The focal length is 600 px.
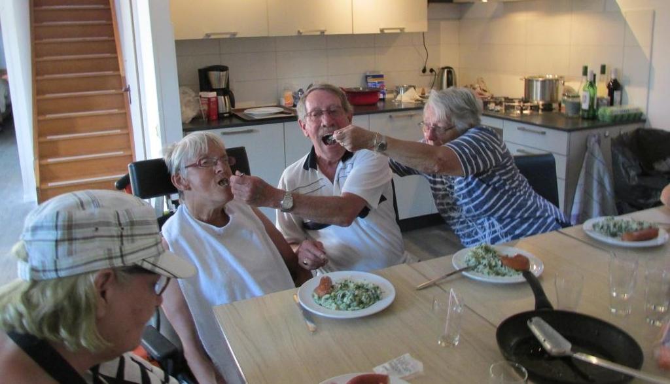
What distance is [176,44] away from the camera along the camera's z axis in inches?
165

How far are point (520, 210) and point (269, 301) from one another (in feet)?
3.75

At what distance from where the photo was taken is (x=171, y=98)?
11.6ft

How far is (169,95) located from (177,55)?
0.76 metres

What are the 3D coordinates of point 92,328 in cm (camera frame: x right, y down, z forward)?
(-40, 23, 100)

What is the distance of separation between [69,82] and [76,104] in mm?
307

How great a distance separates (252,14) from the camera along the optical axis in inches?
157

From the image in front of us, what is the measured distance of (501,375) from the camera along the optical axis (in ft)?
3.96

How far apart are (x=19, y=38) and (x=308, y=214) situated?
4909 millimetres

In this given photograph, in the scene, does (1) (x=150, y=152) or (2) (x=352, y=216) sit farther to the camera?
(1) (x=150, y=152)

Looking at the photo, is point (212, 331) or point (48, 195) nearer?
point (212, 331)

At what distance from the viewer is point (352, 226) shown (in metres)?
2.27

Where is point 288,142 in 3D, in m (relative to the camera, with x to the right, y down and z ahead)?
(-0.31, -0.33, 4.01)

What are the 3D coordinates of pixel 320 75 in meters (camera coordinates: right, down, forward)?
(-0.11, -0.91, 4.72)

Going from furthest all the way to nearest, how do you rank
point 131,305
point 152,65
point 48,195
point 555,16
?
1. point 48,195
2. point 555,16
3. point 152,65
4. point 131,305

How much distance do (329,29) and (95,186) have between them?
2806mm

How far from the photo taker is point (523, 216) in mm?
2346

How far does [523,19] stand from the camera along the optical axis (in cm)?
447

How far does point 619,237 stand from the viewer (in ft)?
6.74

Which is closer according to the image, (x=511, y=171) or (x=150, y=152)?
(x=511, y=171)

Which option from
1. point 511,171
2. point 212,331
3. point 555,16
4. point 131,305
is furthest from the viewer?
point 555,16

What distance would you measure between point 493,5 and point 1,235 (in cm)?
424

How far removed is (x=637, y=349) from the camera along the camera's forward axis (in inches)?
52.8
